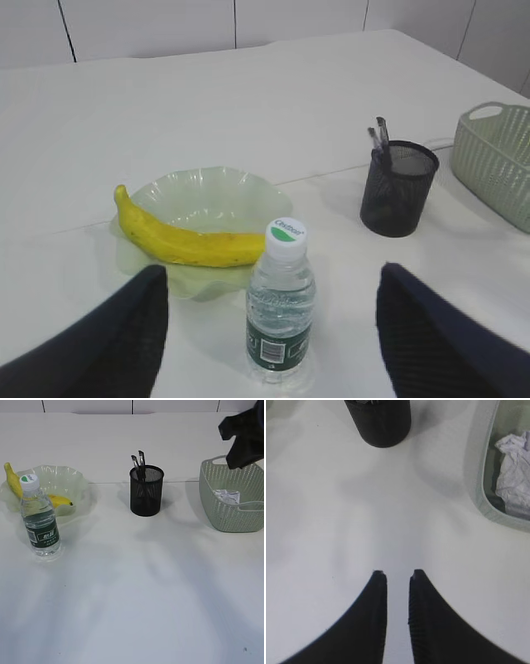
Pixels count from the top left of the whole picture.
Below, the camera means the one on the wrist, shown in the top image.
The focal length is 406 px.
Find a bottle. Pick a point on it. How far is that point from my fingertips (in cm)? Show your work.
Where the fingertips would meet: at (273, 293), depth ~ 12.0 cm
Bottle: at (280, 307), depth ~ 32.8 cm
Forward = object depth - fingertip depth = 32.8 - 12.0 = 20.8 cm
Right of the fingertips ~ 1.0 cm
Down from the fingertips ~ 6.7 cm
Distance = sqrt(forward**2 + right**2 + down**2) = sqrt(20.8**2 + 1.0**2 + 6.7**2) = 21.9 cm
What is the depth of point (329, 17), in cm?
117.3
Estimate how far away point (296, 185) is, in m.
0.646
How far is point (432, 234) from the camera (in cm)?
56.5
